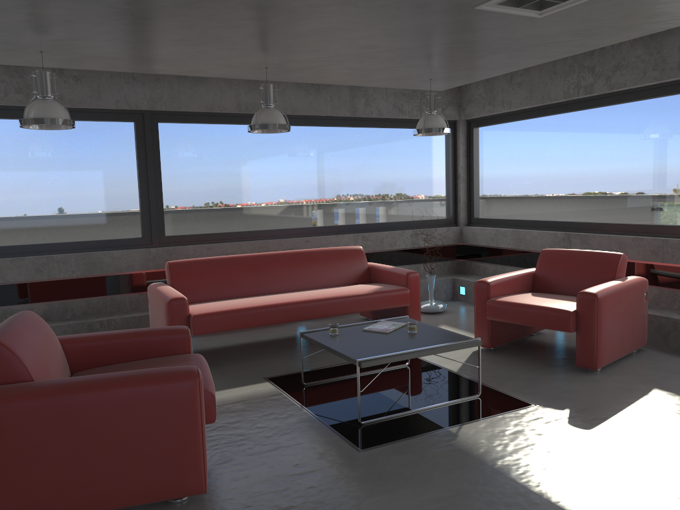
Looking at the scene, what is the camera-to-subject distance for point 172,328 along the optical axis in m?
3.82

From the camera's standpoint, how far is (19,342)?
2.90 metres

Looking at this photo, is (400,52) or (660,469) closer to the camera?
(660,469)

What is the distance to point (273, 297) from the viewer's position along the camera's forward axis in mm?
5691

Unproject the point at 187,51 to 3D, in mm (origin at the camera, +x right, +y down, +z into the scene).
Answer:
(-1186, -1584, 4583)

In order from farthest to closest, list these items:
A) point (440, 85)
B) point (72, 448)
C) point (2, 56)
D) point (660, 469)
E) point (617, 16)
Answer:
point (440, 85) > point (2, 56) > point (617, 16) > point (660, 469) > point (72, 448)

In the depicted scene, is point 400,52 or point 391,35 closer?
point 391,35

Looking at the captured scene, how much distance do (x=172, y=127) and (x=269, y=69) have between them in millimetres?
1775

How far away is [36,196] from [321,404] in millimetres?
3852

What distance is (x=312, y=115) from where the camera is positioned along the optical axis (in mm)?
7232

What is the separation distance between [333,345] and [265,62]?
8.25 ft

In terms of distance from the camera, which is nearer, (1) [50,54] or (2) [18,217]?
(1) [50,54]

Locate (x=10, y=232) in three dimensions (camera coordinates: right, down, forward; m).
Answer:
(-3.33, -0.23, 5.95)

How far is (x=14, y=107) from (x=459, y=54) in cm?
432

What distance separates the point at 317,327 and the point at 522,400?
2.92 m

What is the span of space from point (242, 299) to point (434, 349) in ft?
7.71

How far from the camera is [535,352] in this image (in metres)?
5.36

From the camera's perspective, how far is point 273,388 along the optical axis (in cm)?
462

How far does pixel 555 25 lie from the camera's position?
13.7 feet

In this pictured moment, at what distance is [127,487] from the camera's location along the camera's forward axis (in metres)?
2.81

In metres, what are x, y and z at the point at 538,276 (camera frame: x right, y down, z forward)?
(1.95, 0.21, 5.79)

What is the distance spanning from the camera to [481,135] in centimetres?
814

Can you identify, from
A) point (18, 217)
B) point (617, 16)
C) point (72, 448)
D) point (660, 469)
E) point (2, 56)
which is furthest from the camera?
point (18, 217)
